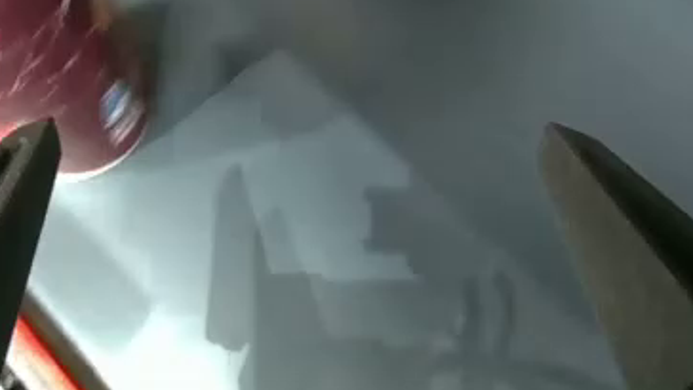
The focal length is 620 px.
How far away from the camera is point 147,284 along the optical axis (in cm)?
23.6

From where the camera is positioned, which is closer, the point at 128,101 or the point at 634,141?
the point at 128,101

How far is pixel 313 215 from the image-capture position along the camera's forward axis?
25.2cm

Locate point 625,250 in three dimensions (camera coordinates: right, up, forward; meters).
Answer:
(0.042, -0.008, 0.102)

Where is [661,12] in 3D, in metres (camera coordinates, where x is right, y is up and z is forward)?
(0.139, 0.082, 0.294)

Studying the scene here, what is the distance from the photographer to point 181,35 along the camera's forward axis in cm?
26.5

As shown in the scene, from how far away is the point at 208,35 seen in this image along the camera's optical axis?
0.874 feet

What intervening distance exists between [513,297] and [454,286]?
0.90 inches

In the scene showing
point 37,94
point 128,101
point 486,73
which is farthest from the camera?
point 486,73

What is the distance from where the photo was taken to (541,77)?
28.2 centimetres

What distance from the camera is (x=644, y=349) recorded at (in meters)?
0.099

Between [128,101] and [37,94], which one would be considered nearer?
[37,94]

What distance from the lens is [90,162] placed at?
230 mm

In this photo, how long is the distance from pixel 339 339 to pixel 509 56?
0.472 feet

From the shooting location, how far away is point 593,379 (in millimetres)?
251

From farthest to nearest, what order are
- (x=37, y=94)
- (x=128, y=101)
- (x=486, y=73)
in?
(x=486, y=73)
(x=128, y=101)
(x=37, y=94)

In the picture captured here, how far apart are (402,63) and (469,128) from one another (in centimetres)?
4.0

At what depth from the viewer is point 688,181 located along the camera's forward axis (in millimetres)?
279

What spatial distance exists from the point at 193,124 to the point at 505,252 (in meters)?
0.137

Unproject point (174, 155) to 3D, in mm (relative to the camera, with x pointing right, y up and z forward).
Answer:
(-72, 17, 250)

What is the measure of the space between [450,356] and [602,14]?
16.8 cm

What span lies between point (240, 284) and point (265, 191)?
0.127 ft

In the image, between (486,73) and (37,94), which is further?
(486,73)
